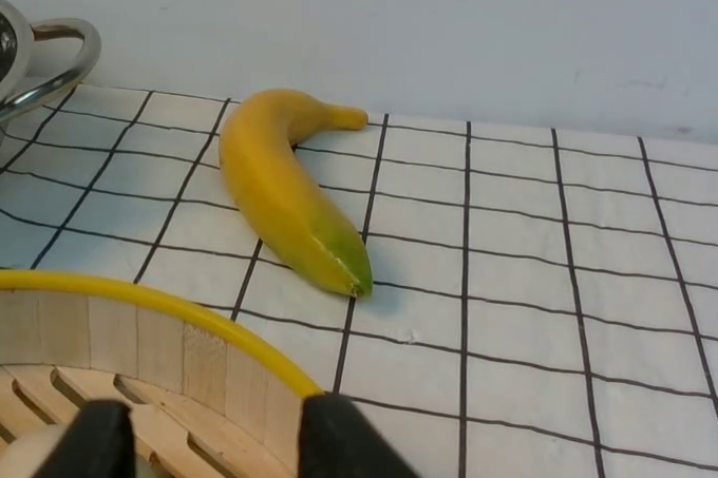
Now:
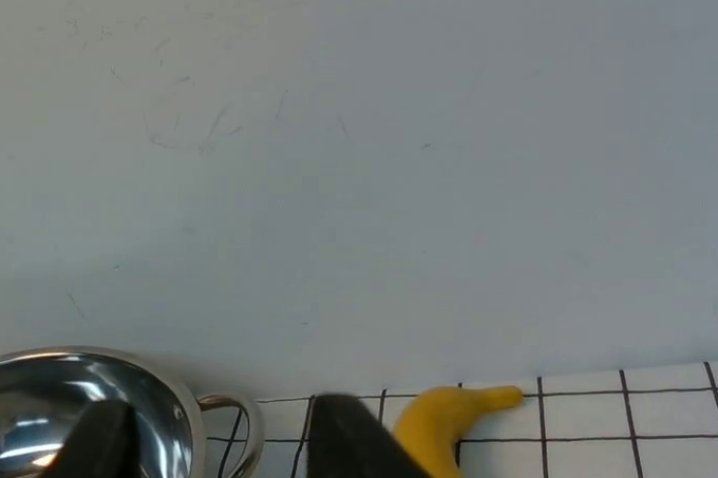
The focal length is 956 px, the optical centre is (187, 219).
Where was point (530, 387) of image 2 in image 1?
[376, 118]
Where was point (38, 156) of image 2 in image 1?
out of view
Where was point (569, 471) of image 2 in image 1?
[398, 184]
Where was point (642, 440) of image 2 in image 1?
[475, 173]
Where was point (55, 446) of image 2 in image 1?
out of view
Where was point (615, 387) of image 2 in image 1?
[459, 131]
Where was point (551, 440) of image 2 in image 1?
[386, 160]
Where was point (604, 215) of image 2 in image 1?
out of view
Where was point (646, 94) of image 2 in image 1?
out of view
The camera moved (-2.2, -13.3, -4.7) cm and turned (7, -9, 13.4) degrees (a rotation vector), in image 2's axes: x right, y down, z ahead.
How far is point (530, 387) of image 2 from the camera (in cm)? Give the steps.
Match in image 1: (376, 118)
Lens distortion: small
With the camera's turn undone = (376, 118) rotated by (-7, 9, -13.4) degrees = (519, 172)
Shift in y = 172 - 387 = -215 px
Pixels from centre = 172 - 219 = -47 px
Depth = (focal length · move down - pixels from centre · move ahead) / shift = (956 · (-13.3) - (-47) · (-4.7)) / (-215) = (-12714.8 - 220.9) / (-215) = -12935.7 / (-215) = 60.2 cm
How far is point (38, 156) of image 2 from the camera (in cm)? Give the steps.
Match in image 1: out of view, so can't triangulate
Depth by eye ≈ 60.4 cm
